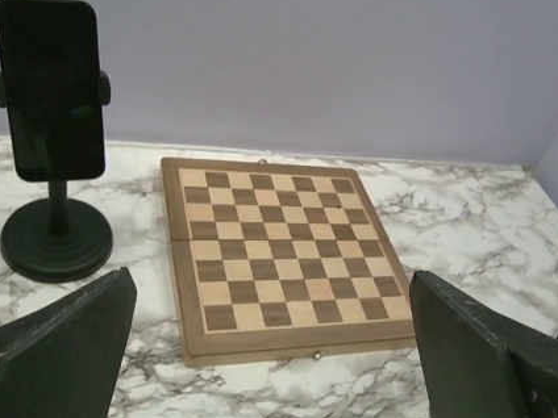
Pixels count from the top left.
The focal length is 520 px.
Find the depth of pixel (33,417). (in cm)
Approximately 9.4 cm.

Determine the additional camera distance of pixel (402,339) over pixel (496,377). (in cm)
Approximately 50.0 cm.

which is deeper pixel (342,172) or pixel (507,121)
Pixel (507,121).

